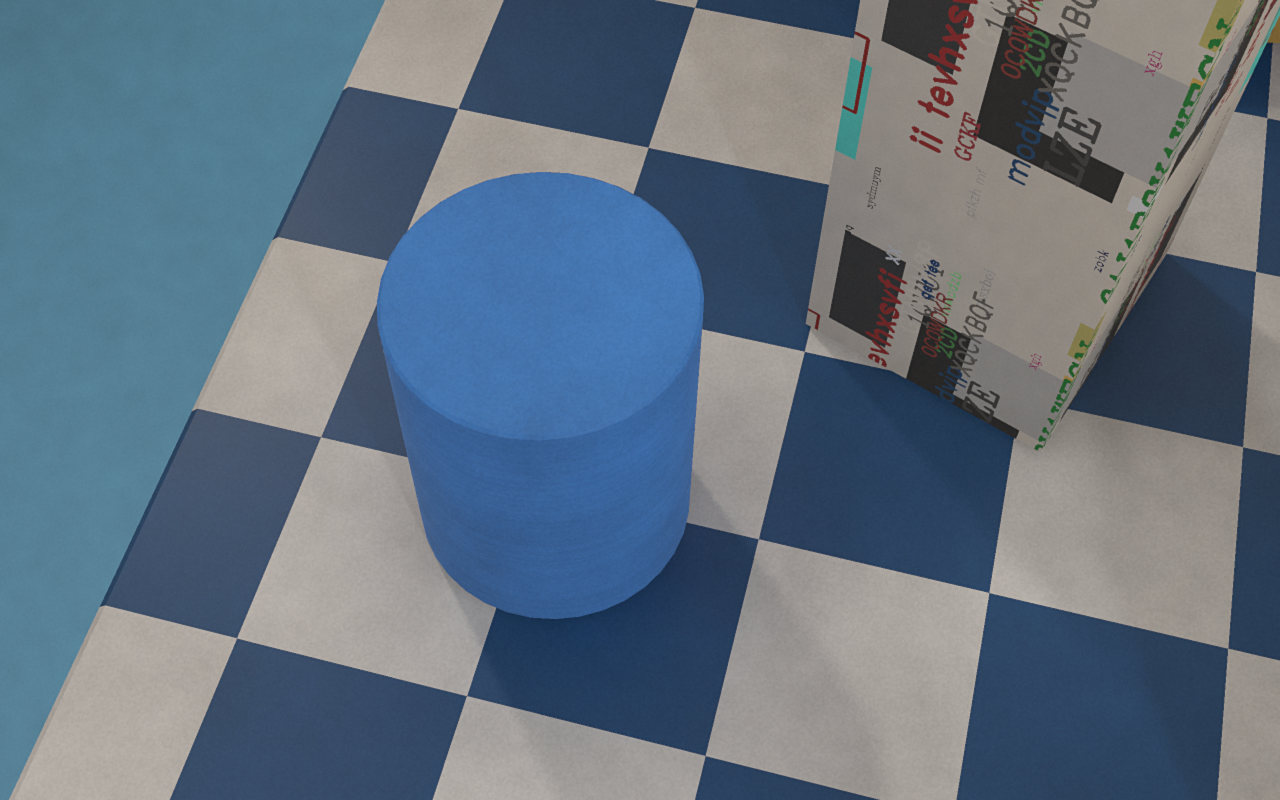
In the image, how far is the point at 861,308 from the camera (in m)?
0.383

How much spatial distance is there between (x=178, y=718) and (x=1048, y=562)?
0.195 meters

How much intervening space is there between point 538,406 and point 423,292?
0.034 m

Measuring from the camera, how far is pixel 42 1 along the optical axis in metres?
1.689

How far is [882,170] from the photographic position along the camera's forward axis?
1.123 ft

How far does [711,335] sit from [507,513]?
10.0 cm

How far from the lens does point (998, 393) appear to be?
0.376m

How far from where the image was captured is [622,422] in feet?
0.973

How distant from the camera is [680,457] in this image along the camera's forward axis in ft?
1.090

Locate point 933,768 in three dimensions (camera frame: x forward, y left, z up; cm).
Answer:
(34.4, -6.2, -7.8)

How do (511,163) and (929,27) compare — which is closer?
(929,27)

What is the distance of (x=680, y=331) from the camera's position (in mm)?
305

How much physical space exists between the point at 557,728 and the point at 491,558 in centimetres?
4.0

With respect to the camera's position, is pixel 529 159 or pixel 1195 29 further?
pixel 529 159

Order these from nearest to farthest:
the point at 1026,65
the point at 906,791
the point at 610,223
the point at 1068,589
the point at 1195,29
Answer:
the point at 1195,29
the point at 1026,65
the point at 610,223
the point at 906,791
the point at 1068,589

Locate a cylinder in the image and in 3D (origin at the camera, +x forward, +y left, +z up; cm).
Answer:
[546,388], at (29.8, 1.7, 0.2)

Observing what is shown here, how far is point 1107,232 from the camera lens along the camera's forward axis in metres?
0.316

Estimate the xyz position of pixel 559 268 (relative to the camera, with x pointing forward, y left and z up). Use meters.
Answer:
(0.313, 0.015, 0.025)
